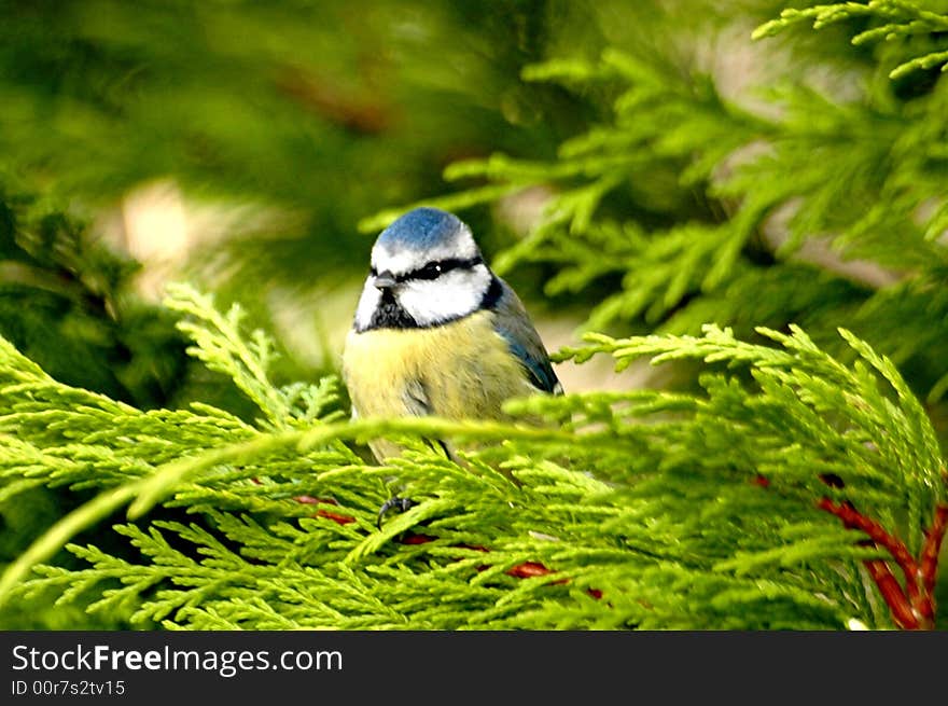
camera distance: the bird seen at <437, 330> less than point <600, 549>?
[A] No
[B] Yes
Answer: A
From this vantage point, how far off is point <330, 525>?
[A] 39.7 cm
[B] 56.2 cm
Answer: A
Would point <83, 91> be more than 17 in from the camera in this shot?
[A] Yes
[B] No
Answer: A
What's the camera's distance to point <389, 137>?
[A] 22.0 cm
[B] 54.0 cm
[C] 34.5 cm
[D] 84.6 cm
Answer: B
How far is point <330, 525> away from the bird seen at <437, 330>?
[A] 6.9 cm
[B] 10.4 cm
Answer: B
